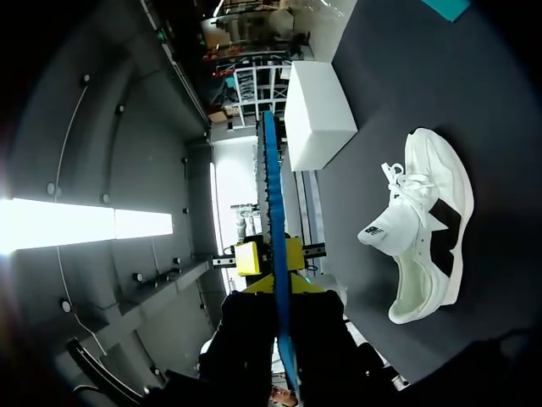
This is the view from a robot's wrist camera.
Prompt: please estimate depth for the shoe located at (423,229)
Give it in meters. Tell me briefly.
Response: The camera is separated from the shoe located at (423,229) by 0.165 meters.

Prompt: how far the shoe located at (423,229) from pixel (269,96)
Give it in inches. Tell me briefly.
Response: Between the shoe located at (423,229) and pixel (269,96), the distance is 178.4 inches.

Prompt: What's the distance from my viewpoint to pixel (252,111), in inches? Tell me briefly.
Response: Along the camera's viewing axis, pixel (252,111) is 178.7 inches out.

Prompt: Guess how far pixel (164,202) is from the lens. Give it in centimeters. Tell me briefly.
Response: The camera sees pixel (164,202) at a depth of 347.0 centimeters.

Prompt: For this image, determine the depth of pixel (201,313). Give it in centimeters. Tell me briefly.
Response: The camera is separated from pixel (201,313) by 412.6 centimeters.

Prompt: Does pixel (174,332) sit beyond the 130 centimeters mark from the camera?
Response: yep

